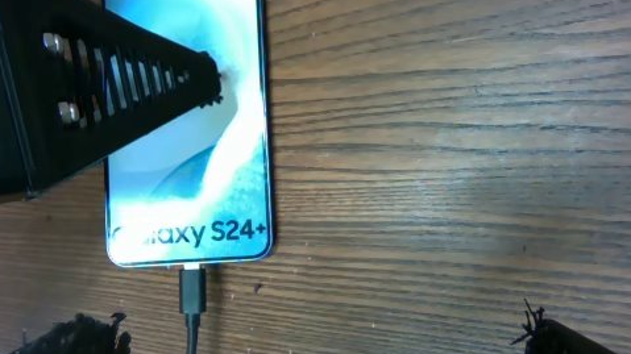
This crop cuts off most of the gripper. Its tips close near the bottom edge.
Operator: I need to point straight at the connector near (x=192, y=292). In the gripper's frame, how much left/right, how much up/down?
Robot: It's 0.063 metres to the left and 0.062 metres down in the gripper's frame.
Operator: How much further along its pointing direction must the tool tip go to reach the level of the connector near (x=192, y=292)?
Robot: About 0.092 metres along the axis.
